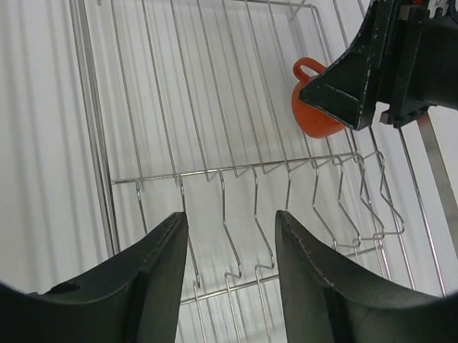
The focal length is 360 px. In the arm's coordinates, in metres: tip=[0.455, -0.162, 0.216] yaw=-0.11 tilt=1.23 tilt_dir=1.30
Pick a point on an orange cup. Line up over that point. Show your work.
Orange cup: at (316, 123)
Where the gripper would land: (144, 260)
Gap right in the image: about 0.143 m
Gap up in the image: about 0.128 m
Image right, in the arm's axes = (cos(yaw), sin(yaw)) = (cos(-0.11), sin(-0.11)) = (0.994, -0.110)
Image up, in the arm's axes = (-sin(yaw), cos(yaw)) = (0.110, 0.994)
Move = gap right * image right + gap up * image up = 0.143 * (0.994, -0.110) + 0.128 * (0.110, 0.994) = (0.156, 0.112) m
Goal = tip + move = (0.455, -0.162) + (0.156, 0.112) = (0.611, -0.050) m
Distance to move = sqrt(0.156^2 + 0.112^2) = 0.192 m
Lined up to begin with (within 0.02 m)? 0.192 >= 0.02, so no
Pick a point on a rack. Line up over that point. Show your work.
Rack: at (187, 60)
Where the gripper would land: (144, 260)
Gap right in the image: about 0.028 m
Gap up in the image: about 0.206 m
Image right, in the arm's axes = (cos(yaw), sin(yaw)) = (cos(-0.11), sin(-0.11)) = (0.994, -0.110)
Image up, in the arm's axes = (-sin(yaw), cos(yaw)) = (0.110, 0.994)
Move = gap right * image right + gap up * image up = 0.028 * (0.994, -0.110) + 0.206 * (0.110, 0.994) = (0.050, 0.202) m
Goal = tip + move = (0.455, -0.162) + (0.050, 0.202) = (0.505, 0.040) m
Distance to move = sqrt(0.050^2 + 0.202^2) = 0.208 m
Lined up to begin with (within 0.02 m)? 0.208 >= 0.02, so no
